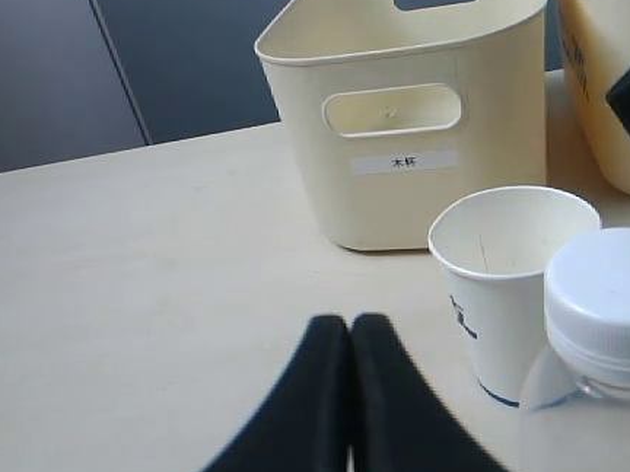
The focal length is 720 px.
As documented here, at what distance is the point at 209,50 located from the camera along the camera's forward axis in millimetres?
1022

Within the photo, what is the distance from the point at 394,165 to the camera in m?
0.454

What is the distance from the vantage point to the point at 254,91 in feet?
3.451

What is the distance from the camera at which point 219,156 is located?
0.704m

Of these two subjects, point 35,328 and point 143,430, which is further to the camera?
point 35,328

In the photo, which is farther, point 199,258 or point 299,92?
point 199,258

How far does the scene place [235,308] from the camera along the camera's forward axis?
19.30 inches

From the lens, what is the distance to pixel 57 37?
1.020 meters

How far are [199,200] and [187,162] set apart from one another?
0.086 meters

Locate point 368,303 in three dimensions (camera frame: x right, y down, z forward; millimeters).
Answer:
(34, 43, 462)

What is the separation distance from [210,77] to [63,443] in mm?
713

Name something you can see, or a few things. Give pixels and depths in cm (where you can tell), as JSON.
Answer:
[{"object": "labelled bin", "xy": [416, 96]}, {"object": "white paper cup", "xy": [511, 284], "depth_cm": 31.3}]

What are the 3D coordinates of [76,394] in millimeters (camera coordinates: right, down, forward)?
(-144, 95, 453)

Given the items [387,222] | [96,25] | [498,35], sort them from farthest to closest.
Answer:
[96,25] > [387,222] > [498,35]

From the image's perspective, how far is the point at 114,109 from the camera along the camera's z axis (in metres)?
1.082

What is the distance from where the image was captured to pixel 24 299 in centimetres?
56.0

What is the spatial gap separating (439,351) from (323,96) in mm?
165

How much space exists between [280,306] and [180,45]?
65.3cm
